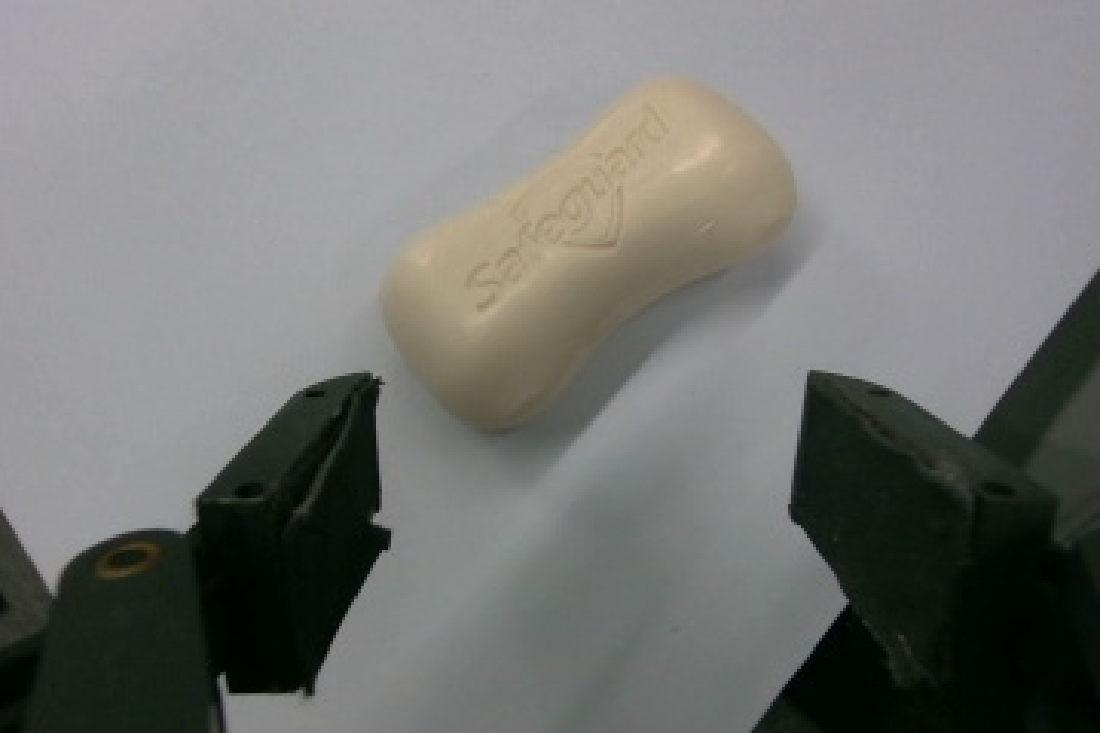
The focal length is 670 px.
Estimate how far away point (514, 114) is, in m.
0.19
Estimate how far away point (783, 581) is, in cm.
13.2
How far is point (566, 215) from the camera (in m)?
0.14
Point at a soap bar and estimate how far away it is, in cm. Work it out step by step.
Position in the image: (591, 248)
Opposite edges: (417, 369), (756, 123)
Span in pixels = sqrt((756 - 417)^2 + (369 - 123)^2) = 419 px
Physical span ≈ 8.9 cm
Depth = focal length * physical span / span in pixels = 670 * 8.9 / 419 = 14.2 cm
